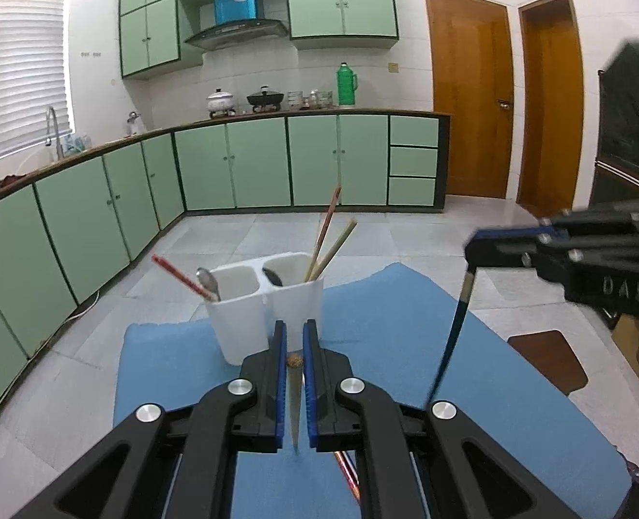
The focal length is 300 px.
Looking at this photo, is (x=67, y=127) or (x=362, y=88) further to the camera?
(x=362, y=88)

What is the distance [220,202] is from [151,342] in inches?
80.69

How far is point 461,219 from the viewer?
2.122 m

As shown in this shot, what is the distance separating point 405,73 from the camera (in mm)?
2138

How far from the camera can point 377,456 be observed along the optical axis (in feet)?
0.178

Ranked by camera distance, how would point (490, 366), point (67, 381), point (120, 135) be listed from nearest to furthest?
point (490, 366)
point (67, 381)
point (120, 135)

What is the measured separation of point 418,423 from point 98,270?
174.2 cm

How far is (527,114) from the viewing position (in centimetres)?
204.9

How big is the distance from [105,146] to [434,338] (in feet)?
5.937

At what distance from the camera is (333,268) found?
1.562 m

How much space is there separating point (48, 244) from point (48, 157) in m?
0.769

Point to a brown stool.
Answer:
(550, 358)

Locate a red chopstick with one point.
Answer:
(178, 273)

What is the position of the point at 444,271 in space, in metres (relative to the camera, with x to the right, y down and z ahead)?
(0.670, 0.068, 1.495)

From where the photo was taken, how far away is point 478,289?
53.00 inches

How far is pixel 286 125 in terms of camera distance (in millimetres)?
1951

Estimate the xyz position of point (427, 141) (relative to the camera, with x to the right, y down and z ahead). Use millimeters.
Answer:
(792, -839, 1927)

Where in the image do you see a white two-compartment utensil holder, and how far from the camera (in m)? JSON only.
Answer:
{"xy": [267, 310], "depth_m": 0.349}

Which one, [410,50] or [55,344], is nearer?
[55,344]

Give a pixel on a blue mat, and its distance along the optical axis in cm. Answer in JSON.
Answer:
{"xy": [487, 358], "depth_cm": 37.0}

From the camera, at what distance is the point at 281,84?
2.254 m

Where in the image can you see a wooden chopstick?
[295, 401]
